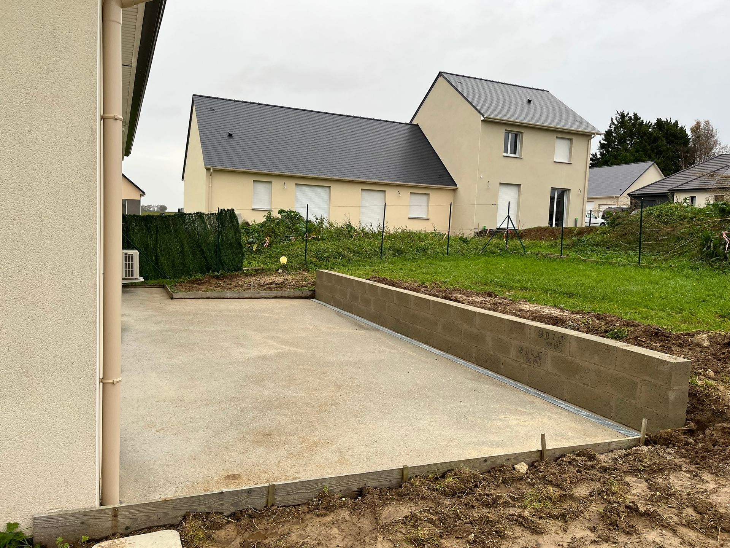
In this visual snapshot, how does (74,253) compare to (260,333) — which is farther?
(260,333)

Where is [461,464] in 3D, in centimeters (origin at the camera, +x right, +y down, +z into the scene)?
(59, 117, 324)

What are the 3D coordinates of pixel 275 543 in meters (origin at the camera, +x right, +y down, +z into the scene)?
(-0.42, 1.27, 2.48)

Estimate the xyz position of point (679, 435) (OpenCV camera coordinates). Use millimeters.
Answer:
(2221, 1141, 3723)

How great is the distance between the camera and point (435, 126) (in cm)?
2622

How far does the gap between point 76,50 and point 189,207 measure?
24.1 metres

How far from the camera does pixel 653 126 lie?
1966 inches

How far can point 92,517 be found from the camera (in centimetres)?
249

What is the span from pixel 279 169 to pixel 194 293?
1147 cm

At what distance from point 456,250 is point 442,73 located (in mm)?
13632

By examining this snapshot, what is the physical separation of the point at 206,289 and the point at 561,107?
22179mm

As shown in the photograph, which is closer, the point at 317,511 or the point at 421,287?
the point at 317,511

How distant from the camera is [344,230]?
18.5 m

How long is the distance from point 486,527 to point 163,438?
2.26m

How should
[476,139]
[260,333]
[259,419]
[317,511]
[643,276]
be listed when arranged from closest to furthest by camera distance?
[317,511] < [259,419] < [260,333] < [643,276] < [476,139]

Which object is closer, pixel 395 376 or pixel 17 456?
pixel 17 456

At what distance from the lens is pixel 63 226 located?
2.33m

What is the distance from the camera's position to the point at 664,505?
2.88m

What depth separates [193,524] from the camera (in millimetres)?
2586

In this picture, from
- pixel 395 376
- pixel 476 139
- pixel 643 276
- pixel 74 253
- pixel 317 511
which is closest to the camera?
pixel 74 253

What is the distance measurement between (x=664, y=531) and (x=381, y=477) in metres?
1.47

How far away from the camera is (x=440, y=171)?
25.0 m

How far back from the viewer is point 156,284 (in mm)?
12734
